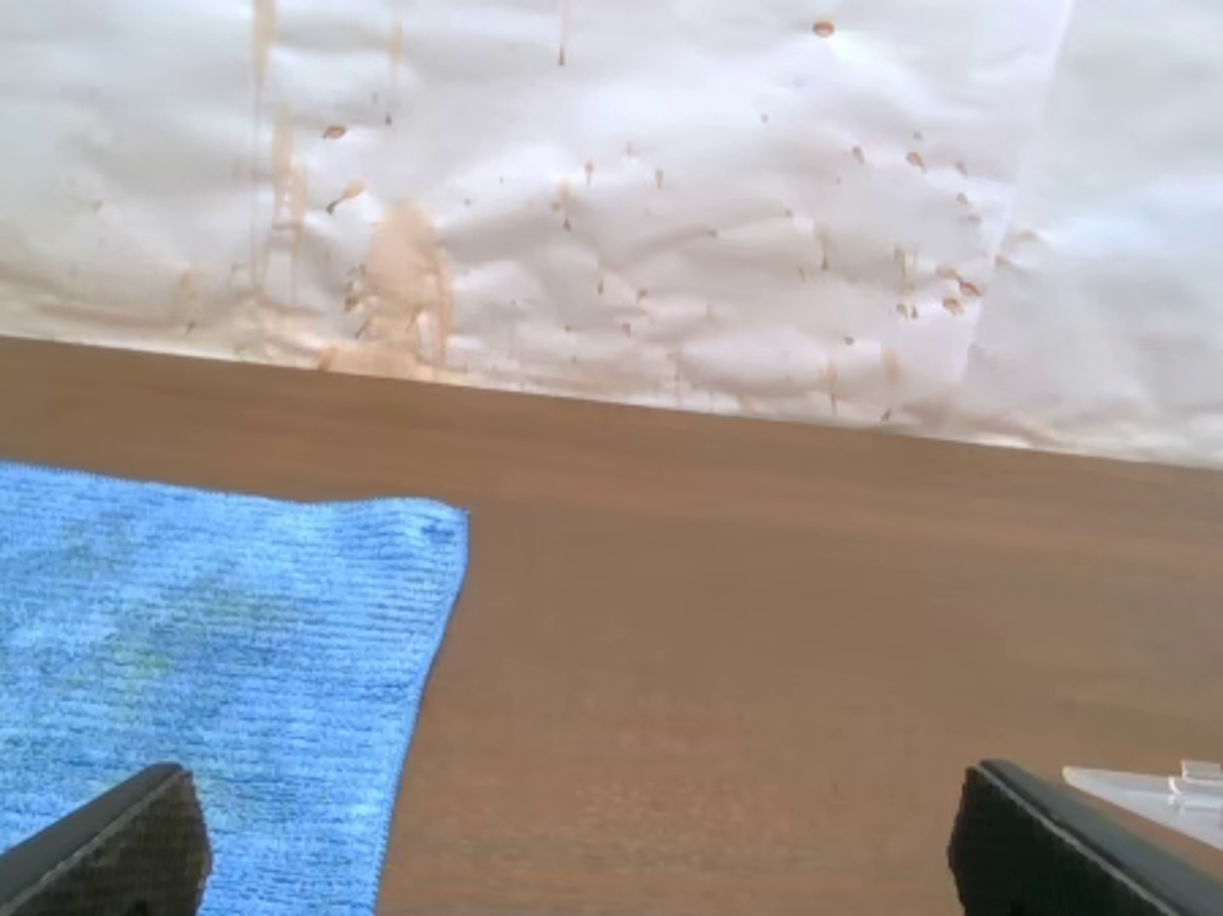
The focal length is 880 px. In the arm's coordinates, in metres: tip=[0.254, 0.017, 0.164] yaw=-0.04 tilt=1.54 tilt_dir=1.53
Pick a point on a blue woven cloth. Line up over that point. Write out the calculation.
Blue woven cloth: pixel (31, 678)
Where the gripper would land: below the picture
Gap right in the picture ≈ -0.190 m
Gap up in the picture ≈ 0.175 m
Picture right, in the arm's axes = (cos(yaw), sin(yaw)) = (cos(-0.04), sin(-0.04)) = (0.999, -0.040)
Picture up, in the arm's axes = (-sin(yaw), cos(yaw)) = (0.040, 0.999)
Move = gap right × picture right + gap up × picture up = -0.190 × (0.999, -0.040) + 0.175 × (0.040, 0.999) = (-0.183, 0.182) m
New position = tip + move = (0.254, 0.017) + (-0.183, 0.182) = (0.071, 0.199) m
Length of the move = √((-0.183)² + 0.182²) = 0.258 m
Lined up already (within 0.02 m)? 0.258 ≥ 0.02, so no
